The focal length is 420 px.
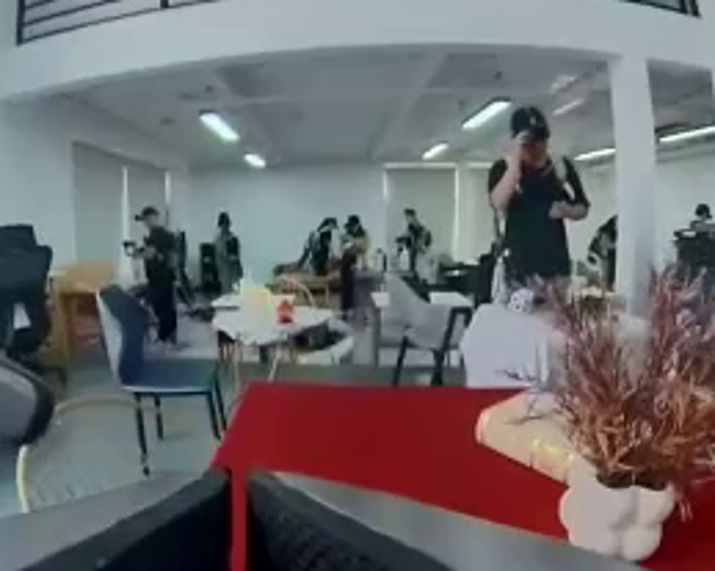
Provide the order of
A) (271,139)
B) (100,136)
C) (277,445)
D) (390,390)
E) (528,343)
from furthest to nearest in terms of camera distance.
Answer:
(271,139)
(100,136)
(528,343)
(390,390)
(277,445)

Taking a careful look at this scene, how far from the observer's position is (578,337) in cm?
36.9

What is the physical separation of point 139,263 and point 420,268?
141.40 inches

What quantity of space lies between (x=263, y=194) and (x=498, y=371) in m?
4.477

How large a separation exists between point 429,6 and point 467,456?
3219 millimetres

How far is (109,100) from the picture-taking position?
12.280 feet

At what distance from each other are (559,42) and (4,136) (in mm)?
4758

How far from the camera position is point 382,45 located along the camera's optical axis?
2838mm

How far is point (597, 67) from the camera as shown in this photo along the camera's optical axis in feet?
11.324

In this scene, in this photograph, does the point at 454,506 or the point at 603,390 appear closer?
the point at 603,390

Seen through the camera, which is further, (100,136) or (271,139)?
(271,139)

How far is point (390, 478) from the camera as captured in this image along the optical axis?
1.604 feet

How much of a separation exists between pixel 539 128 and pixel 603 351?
72.18 inches

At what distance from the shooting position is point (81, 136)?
12.785ft

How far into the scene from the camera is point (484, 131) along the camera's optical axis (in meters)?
5.213

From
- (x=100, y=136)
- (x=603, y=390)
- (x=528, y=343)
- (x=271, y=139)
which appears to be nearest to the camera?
(x=603, y=390)

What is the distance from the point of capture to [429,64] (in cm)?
348.0

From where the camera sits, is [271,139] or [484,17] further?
[271,139]

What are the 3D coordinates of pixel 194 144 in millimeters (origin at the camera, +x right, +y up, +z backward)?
(-2118, 1914, -5094)

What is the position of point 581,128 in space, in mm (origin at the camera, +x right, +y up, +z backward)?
(2851, 1894, -4979)

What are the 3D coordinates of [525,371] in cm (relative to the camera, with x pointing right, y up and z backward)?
(62.8, -31.2, -155.3)

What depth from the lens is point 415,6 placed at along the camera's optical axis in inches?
110.01

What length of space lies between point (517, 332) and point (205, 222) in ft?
15.752
